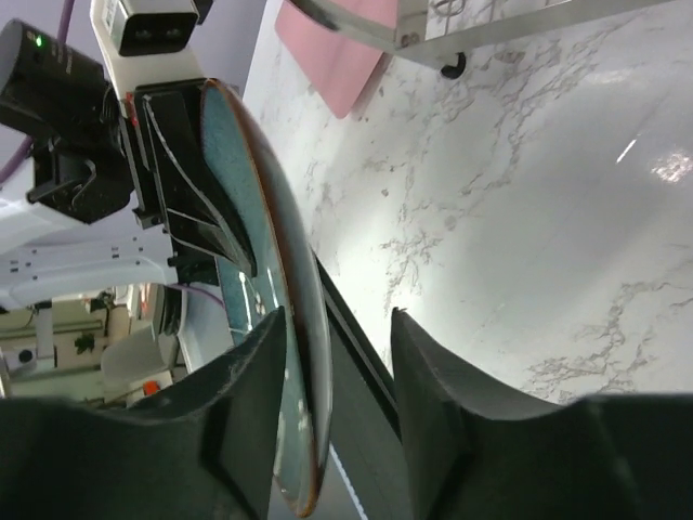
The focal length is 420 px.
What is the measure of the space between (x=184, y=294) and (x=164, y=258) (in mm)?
509

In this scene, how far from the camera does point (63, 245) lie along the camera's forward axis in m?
0.509

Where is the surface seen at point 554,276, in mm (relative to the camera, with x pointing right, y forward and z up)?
(146, 292, -11)

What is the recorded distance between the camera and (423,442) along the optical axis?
0.082 metres

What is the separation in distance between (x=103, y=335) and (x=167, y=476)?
5.593 m

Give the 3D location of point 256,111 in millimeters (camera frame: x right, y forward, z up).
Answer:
(-145, 691, 245)

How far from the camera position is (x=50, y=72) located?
0.274m

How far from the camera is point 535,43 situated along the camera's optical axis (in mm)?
298

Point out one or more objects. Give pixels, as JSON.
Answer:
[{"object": "plate", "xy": [261, 272]}]

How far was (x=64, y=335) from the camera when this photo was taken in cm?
466.2

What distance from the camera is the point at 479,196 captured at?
34.1 cm

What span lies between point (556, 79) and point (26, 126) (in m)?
0.371

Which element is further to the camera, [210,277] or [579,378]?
[210,277]

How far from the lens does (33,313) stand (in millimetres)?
827

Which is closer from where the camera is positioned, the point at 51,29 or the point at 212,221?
the point at 212,221

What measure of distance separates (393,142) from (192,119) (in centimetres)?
22.0

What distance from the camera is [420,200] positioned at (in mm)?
395

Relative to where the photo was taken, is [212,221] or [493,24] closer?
[493,24]
